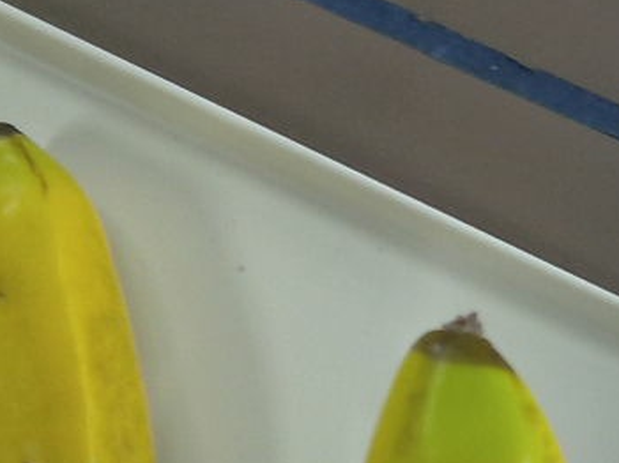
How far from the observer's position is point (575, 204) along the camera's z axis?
0.223 m

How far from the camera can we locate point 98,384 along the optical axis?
0.192m

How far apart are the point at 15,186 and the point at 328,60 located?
3.48 inches

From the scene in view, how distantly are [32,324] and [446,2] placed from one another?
138mm

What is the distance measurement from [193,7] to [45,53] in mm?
42

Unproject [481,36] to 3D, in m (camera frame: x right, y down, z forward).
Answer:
(0.049, -0.056, 0.230)

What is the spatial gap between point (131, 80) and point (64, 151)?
2.6 centimetres

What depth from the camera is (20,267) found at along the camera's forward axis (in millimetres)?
194

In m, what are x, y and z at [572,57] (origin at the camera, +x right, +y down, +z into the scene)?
(0.075, -0.050, 0.228)

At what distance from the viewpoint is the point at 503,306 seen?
0.218 m

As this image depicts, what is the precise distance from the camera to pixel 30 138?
0.230 m

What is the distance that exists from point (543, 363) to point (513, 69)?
0.271 ft

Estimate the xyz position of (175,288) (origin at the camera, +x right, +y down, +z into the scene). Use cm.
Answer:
(-3.5, 1.5, 22.3)

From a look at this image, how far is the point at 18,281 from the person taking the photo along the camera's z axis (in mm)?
193

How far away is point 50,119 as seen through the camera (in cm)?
23.0

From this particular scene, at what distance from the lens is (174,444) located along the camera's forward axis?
0.718 feet

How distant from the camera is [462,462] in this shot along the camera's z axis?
155 mm

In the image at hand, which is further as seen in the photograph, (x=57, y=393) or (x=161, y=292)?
(x=161, y=292)

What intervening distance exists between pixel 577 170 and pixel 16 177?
5.70 inches

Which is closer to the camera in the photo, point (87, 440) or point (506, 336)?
point (87, 440)

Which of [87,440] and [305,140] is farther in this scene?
[305,140]
